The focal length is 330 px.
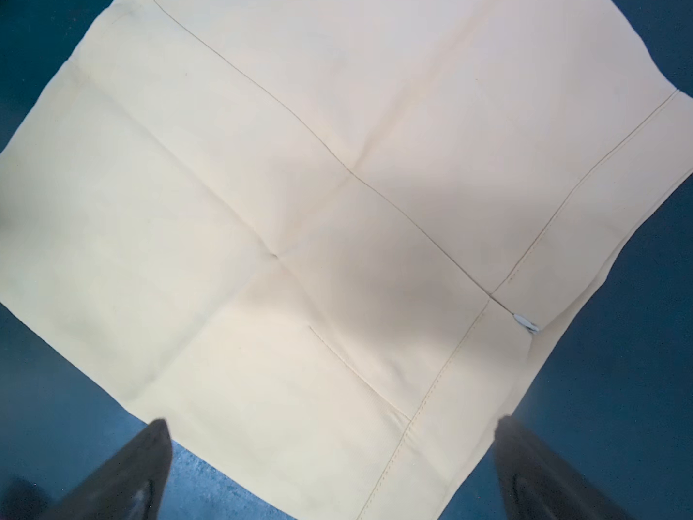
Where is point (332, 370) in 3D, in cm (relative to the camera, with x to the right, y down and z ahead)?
(-1.0, 6.7, 21.4)

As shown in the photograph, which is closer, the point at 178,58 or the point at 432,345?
the point at 432,345

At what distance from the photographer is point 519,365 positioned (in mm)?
211

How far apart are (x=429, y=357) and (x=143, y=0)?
1.123 ft

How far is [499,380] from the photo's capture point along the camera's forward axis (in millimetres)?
211

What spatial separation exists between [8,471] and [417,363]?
0.293 meters

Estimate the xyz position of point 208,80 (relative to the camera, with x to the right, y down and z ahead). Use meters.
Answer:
(-0.106, -0.129, 0.240)

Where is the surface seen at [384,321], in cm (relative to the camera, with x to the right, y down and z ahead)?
(2.5, 3.7, 21.6)

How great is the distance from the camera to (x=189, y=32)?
24.7cm

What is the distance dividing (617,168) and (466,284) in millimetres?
123

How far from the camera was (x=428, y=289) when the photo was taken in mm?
217

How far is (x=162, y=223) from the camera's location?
0.754 feet

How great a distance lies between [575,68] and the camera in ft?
0.756

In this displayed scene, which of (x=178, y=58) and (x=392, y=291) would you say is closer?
(x=392, y=291)

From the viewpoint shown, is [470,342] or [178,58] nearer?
[470,342]

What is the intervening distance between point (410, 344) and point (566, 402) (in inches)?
3.85

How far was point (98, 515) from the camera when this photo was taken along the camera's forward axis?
65 mm

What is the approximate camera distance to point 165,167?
23.4 centimetres

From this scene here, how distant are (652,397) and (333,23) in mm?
313

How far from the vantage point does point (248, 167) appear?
23.0 centimetres

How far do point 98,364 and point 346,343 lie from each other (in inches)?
6.96
